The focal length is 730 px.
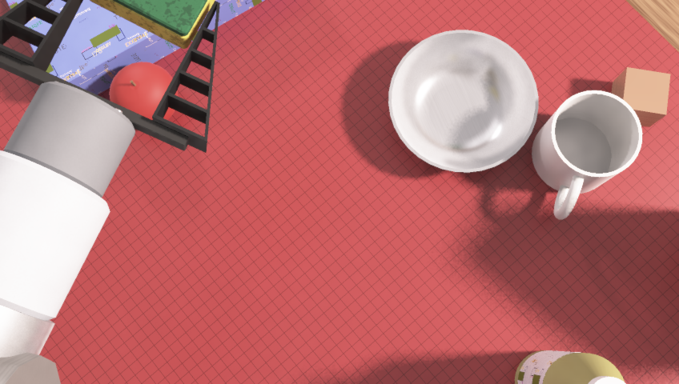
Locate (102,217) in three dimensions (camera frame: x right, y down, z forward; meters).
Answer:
(-0.126, 0.013, 0.386)

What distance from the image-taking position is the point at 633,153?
0.648m

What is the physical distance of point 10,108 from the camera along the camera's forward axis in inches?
29.72

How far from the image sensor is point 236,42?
0.761m

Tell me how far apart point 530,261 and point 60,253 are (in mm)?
473

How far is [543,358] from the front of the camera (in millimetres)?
623

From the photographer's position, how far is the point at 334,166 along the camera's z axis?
0.731 m

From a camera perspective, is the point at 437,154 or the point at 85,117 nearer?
the point at 85,117

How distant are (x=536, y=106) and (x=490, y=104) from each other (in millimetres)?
54

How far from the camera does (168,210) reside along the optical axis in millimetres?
728

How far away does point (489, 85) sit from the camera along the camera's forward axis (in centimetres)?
73.5

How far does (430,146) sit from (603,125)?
0.556ft

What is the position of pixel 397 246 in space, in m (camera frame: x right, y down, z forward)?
(0.057, 0.053, 0.713)

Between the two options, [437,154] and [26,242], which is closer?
[26,242]

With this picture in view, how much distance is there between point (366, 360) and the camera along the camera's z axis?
0.693m

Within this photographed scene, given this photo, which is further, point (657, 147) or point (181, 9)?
point (657, 147)

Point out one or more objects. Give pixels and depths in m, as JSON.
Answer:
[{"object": "bowl", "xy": [463, 101], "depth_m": 0.736}, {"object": "block", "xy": [644, 93], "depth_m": 0.693}, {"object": "mug", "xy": [587, 144], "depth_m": 0.723}]

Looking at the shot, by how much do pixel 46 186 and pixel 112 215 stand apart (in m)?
0.381
